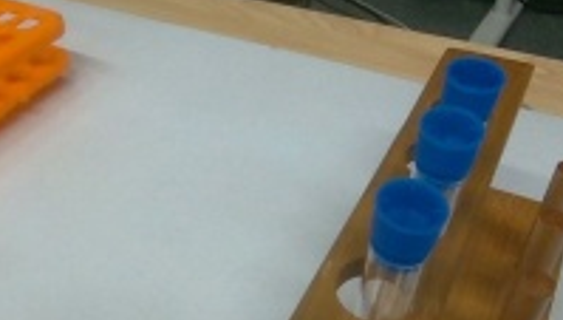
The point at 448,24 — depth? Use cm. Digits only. 175.5
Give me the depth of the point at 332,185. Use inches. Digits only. 13.0
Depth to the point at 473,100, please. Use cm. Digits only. 17.9
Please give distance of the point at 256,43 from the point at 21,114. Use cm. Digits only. 17.0
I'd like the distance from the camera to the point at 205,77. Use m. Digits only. 0.412
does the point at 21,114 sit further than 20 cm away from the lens Yes.
